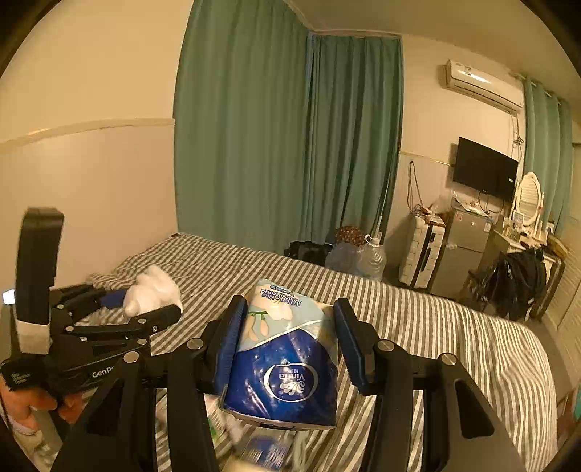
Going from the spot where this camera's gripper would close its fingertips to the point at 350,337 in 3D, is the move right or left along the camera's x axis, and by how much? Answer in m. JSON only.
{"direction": "right", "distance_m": 0.025}

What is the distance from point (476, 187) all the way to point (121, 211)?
2.521 metres

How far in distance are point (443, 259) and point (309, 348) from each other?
1.945 meters

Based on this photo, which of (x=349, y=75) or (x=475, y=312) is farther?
(x=349, y=75)

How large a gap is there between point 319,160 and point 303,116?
50.1 centimetres

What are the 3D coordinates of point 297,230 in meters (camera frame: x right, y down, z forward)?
(0.086, -0.153, 2.475)

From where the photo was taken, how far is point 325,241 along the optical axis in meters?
2.543

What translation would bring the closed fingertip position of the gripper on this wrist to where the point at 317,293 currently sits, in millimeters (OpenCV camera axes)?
(74, 98, 466)

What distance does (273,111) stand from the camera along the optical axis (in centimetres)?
148.4

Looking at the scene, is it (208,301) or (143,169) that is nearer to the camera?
(208,301)

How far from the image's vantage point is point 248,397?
71 mm

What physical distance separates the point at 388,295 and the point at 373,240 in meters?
1.128

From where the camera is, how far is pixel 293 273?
68.2 centimetres

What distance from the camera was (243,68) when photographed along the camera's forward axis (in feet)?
3.393

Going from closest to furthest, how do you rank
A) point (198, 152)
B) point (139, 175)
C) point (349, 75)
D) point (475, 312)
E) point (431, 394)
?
point (431, 394), point (475, 312), point (139, 175), point (198, 152), point (349, 75)

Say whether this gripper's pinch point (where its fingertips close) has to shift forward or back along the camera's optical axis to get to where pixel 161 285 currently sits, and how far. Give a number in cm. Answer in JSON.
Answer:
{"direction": "forward", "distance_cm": 3.8}

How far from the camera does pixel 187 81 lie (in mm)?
732

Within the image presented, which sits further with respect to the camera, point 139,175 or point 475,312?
point 139,175

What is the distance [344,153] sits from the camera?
6.988ft

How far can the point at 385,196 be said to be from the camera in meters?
2.072

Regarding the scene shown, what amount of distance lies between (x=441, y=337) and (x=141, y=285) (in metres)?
0.594

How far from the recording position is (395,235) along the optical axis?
208.6 centimetres

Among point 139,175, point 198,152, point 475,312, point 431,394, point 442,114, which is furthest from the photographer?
point 442,114

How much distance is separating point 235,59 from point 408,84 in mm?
1648

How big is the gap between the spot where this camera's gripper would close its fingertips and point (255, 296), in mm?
28

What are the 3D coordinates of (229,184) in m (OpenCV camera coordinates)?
(-0.359, -0.356, 1.275)

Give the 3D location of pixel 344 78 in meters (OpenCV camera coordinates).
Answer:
(0.567, -1.729, 1.822)
